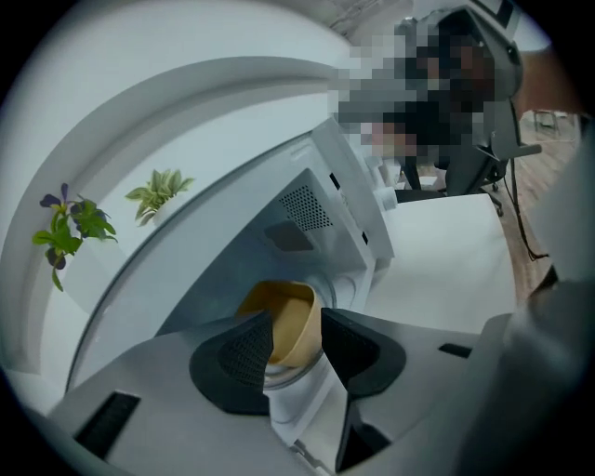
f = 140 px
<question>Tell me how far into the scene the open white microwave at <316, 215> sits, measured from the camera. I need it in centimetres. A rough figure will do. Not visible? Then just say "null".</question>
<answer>Approx. 18 centimetres</answer>
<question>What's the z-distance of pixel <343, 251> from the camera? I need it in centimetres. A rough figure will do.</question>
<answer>Approx. 21 centimetres</answer>
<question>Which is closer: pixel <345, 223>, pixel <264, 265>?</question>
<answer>Pixel <345, 223></answer>
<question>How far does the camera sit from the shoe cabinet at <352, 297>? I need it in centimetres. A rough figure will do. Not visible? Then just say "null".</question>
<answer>null</answer>
